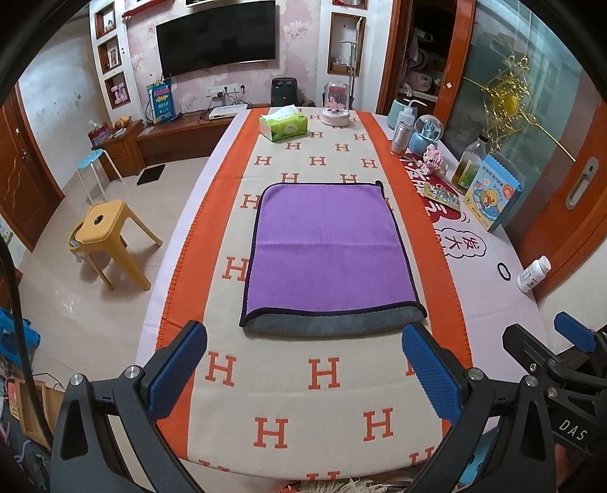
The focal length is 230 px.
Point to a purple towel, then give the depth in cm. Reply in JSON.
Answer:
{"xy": [326, 250], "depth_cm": 42.3}

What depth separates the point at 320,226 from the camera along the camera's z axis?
454 millimetres

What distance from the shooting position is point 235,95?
178.0 cm

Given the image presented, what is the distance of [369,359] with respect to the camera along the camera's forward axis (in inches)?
12.36

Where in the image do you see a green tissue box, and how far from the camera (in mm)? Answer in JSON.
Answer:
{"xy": [283, 127], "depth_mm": 642}

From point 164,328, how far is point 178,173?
6.338 ft

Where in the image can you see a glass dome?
(336, 104)

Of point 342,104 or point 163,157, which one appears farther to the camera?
point 163,157

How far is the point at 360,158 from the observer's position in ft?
2.053

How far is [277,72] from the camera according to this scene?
1619 mm

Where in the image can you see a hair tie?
[503,271]

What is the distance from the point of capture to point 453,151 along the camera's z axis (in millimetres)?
770

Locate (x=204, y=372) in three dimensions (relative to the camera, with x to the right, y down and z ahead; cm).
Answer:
(-14.3, 17.0, 29.1)

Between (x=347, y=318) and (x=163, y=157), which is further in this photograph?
(x=163, y=157)

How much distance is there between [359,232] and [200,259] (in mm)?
309

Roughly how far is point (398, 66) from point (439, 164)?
1219 mm

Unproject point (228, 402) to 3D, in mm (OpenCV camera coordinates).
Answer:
(-103, 204, 269)

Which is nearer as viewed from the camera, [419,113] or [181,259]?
[181,259]

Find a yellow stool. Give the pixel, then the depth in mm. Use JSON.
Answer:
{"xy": [104, 235], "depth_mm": 829}

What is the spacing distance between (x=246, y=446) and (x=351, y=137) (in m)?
0.846

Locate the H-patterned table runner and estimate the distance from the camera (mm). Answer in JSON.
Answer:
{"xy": [315, 379], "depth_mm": 296}

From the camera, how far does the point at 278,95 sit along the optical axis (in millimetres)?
1605

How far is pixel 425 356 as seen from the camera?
84mm
